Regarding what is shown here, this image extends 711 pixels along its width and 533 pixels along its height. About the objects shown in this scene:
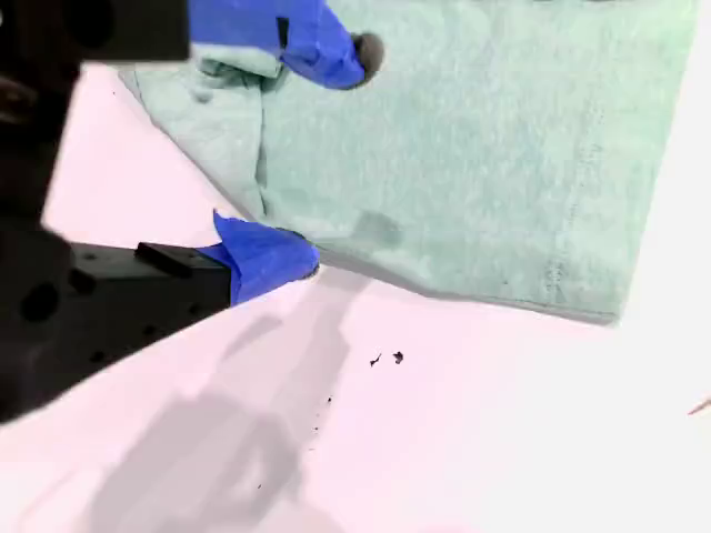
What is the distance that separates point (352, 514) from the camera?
4.51 inches

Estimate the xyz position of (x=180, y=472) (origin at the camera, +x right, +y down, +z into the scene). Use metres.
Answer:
(-0.056, 0.063, 0.137)

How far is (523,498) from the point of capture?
103 millimetres

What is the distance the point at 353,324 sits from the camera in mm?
134

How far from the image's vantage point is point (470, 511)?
0.106m

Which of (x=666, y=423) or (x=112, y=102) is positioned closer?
(x=666, y=423)

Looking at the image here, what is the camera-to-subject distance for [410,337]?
12.7 centimetres

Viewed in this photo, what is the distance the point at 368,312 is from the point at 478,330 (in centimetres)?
3.3

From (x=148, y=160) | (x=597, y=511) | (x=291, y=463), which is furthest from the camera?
(x=148, y=160)

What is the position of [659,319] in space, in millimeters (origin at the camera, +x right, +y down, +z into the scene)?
(75, 12, 108)

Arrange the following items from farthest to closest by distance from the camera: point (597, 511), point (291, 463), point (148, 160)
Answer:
point (148, 160) > point (291, 463) > point (597, 511)

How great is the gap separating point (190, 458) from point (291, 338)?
49 mm

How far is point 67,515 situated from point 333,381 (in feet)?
0.342

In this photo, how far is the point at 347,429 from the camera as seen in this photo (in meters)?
0.124

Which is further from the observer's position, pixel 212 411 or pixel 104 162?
pixel 104 162

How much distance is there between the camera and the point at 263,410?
0.440 ft

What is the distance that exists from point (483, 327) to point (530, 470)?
0.123 feet

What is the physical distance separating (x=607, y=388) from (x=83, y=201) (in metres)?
0.231

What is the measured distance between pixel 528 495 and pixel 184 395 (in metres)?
0.108

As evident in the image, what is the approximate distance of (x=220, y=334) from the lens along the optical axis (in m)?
0.150

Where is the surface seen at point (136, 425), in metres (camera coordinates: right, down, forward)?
(-0.076, 0.052, 0.148)

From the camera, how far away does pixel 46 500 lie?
151mm

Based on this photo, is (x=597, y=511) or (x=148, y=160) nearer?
(x=597, y=511)
